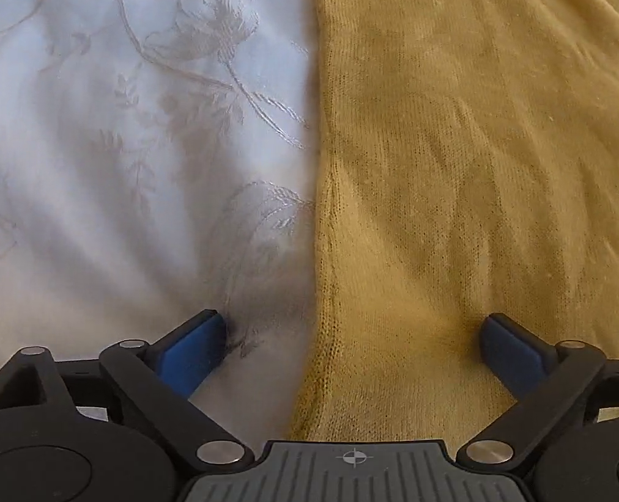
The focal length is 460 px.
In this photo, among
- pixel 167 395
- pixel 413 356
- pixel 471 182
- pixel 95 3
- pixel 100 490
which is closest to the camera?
pixel 100 490

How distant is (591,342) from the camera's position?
0.432 ft

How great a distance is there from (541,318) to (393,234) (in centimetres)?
5.7

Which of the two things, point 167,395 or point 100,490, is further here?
point 167,395

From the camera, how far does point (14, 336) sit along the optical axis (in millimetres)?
126

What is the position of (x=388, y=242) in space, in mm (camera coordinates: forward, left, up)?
(141, -25, 3)

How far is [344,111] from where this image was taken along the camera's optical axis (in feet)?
0.515

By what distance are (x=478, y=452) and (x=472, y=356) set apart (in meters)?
0.075

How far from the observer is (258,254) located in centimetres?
13.7

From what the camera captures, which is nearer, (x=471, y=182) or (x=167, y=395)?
(x=167, y=395)

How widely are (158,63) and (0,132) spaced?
0.073 meters

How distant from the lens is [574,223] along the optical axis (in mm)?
146

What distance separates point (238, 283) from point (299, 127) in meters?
0.059

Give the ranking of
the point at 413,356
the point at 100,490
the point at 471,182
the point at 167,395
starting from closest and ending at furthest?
1. the point at 100,490
2. the point at 167,395
3. the point at 413,356
4. the point at 471,182

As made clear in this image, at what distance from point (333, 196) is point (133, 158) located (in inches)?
2.81

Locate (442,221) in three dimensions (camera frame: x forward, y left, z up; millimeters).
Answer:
(145, -44, 9)

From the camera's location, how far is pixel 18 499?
4.8cm

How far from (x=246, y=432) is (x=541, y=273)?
10.7cm

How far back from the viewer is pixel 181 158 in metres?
0.149

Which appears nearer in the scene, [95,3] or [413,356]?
[413,356]

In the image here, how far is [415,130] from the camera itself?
0.510 feet

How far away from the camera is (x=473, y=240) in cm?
14.3

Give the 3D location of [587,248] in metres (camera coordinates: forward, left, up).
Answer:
(0.143, -0.100, -0.001)
